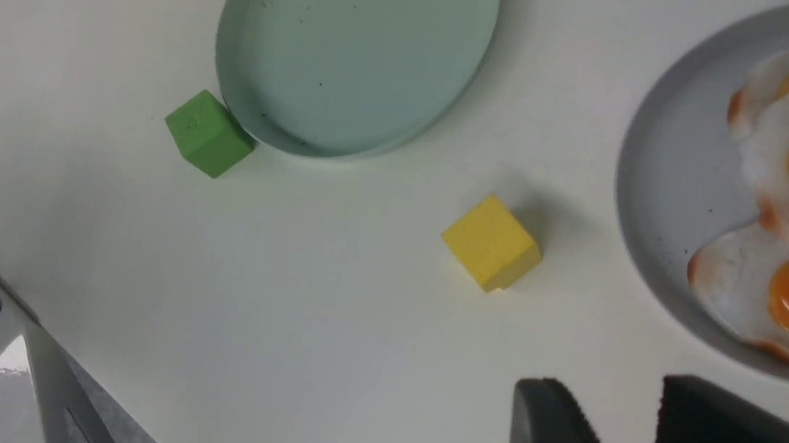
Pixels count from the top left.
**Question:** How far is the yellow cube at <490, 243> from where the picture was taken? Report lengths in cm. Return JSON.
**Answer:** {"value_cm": 32.4}

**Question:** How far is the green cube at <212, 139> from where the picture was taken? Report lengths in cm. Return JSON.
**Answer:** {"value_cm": 40.3}

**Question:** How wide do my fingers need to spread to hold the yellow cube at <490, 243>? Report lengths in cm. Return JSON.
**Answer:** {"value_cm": 3.4}

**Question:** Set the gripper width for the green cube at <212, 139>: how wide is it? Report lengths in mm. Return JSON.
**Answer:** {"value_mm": 39}

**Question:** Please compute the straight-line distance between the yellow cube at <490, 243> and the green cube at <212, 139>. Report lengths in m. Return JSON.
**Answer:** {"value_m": 0.187}

